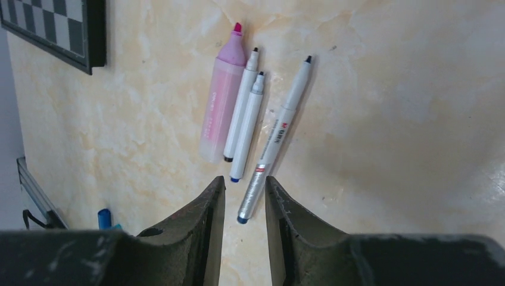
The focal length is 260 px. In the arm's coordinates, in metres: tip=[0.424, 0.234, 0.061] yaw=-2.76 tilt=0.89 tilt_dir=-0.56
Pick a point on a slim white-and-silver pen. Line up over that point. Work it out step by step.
Slim white-and-silver pen: pixel (277, 134)
Going straight down, the gripper lands at: (279, 165)
Gap right in the image: about 0.002 m
Gap up in the image: about 0.023 m
Image right, in the arm's axes = (cos(yaw), sin(yaw)) = (cos(-2.76), sin(-2.76)) = (-0.928, -0.372)
Image up, in the arm's axes = (-sin(yaw), cos(yaw)) = (0.372, -0.928)
Move = gap right * image right + gap up * image up = 0.002 * (-0.928, -0.372) + 0.023 * (0.372, -0.928) = (0.007, -0.022) m
New position = tip + move = (0.424, 0.234) + (0.007, -0.022) = (0.431, 0.212) m
Distance to move = sqrt(0.007^2 + (-0.022)^2) = 0.023 m
Lined up before the move (within 0.02 m)? 0.023 >= 0.02, so no
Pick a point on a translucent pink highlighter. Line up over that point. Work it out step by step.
Translucent pink highlighter: pixel (220, 101)
Going straight down, the gripper lands at: (279, 165)
Gap right in the image: about -0.041 m
Gap up in the image: about 0.043 m
Image right, in the arm's axes = (cos(yaw), sin(yaw)) = (cos(-2.76), sin(-2.76)) = (-0.928, -0.372)
Image up, in the arm's axes = (-sin(yaw), cos(yaw)) = (0.372, -0.928)
Move = gap right * image right + gap up * image up = -0.041 * (-0.928, -0.372) + 0.043 * (0.372, -0.928) = (0.054, -0.025) m
New position = tip + move = (0.424, 0.234) + (0.054, -0.025) = (0.478, 0.209) m
Distance to move = sqrt(0.054^2 + (-0.025)^2) = 0.060 m
Lined up before the move (within 0.02 m)? 0.060 >= 0.02, so no
